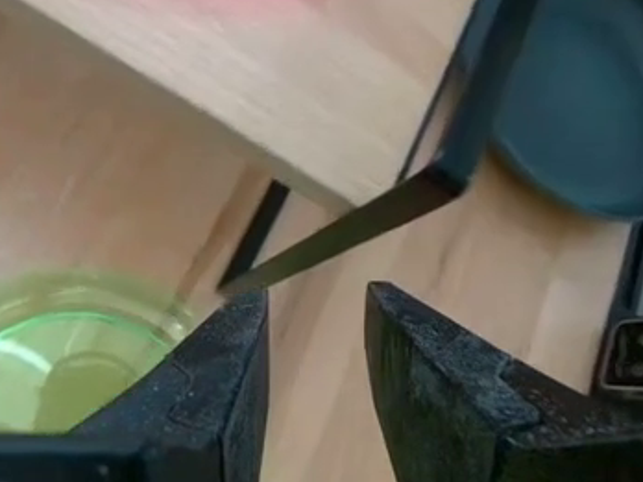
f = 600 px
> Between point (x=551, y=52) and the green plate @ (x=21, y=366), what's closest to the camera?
green plate @ (x=21, y=366)
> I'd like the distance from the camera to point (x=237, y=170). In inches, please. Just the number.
12.1
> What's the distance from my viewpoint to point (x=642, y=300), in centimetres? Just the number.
39.8
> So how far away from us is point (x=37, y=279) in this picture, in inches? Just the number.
10.1
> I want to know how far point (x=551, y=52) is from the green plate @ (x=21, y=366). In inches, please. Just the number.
14.5
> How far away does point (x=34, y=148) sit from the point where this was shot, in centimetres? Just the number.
26.9
